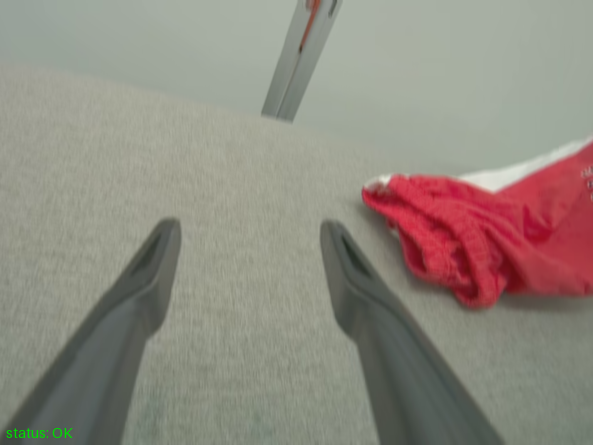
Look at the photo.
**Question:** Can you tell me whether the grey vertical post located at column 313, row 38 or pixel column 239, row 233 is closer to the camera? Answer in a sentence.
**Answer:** Pixel column 239, row 233 is nearer the lens.

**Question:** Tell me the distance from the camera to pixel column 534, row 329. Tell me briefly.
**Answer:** Estimated at 28.7 cm.

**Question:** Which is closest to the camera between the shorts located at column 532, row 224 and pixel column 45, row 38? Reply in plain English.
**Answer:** The shorts located at column 532, row 224, by the look of it.

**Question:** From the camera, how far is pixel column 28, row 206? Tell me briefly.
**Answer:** Somewhere near 18.4 cm.

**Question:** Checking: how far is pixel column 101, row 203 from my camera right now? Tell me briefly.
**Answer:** Roughly 20.7 cm.

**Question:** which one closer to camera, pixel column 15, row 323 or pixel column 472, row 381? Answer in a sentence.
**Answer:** Pixel column 15, row 323 is nearer the lens.

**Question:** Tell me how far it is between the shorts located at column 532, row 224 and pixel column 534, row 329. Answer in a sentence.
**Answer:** I'd say 8.9 cm.

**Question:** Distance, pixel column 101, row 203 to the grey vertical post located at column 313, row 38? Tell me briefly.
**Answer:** Roughly 59.3 cm.

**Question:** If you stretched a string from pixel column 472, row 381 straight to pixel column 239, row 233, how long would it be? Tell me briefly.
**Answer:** approx 16.7 cm

